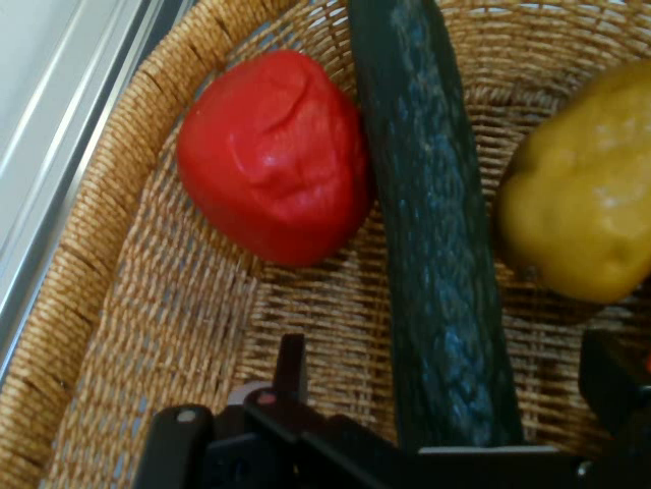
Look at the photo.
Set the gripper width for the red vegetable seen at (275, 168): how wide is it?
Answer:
around 6.7 centimetres
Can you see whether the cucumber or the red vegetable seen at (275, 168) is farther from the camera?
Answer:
the red vegetable
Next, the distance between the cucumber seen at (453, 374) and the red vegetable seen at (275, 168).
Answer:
around 8.6 centimetres
